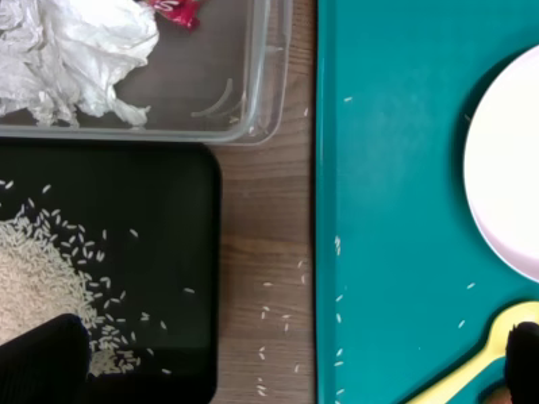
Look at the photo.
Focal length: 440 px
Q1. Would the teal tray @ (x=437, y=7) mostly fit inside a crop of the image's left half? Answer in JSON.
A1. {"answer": "no"}

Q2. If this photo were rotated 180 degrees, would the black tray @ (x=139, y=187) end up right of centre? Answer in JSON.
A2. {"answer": "yes"}

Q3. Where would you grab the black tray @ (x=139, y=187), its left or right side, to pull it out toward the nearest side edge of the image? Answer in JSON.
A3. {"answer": "left"}

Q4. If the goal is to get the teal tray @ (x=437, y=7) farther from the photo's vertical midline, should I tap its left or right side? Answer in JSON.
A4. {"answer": "left"}

